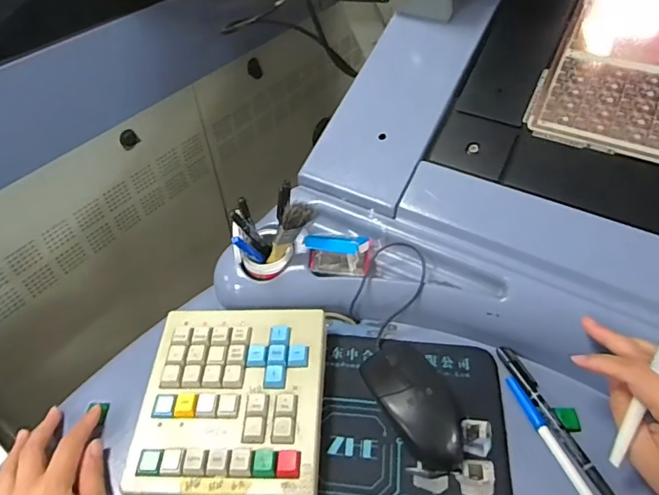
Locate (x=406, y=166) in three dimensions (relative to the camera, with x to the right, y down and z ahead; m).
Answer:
(0.086, -0.093, 0.531)

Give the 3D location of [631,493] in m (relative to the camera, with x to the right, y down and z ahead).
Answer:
(0.236, 0.190, 0.400)

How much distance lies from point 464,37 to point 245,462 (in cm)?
51.9

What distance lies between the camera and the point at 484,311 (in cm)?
47.2

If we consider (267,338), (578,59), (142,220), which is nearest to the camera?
(267,338)

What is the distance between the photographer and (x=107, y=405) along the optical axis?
0.490 m

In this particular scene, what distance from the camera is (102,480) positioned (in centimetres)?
43.4

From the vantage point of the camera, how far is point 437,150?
0.529m

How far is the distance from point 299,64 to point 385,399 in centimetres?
95.9

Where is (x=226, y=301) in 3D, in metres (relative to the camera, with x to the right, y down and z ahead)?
(-0.114, 0.057, 0.546)

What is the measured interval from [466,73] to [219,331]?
15.81 inches

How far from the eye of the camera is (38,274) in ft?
2.803

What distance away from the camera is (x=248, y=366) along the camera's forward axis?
460 mm

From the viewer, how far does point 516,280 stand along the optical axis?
18.46 inches

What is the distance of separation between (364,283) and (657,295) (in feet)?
0.850

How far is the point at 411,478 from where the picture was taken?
1.378 ft

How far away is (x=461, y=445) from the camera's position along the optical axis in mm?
429

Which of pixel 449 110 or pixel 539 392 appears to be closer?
pixel 539 392

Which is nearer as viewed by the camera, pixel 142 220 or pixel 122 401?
pixel 122 401

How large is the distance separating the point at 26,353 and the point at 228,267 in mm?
578

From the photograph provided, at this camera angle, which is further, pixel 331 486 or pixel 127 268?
pixel 127 268

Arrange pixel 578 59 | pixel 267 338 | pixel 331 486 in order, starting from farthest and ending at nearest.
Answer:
pixel 578 59
pixel 267 338
pixel 331 486

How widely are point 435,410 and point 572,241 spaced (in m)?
0.204
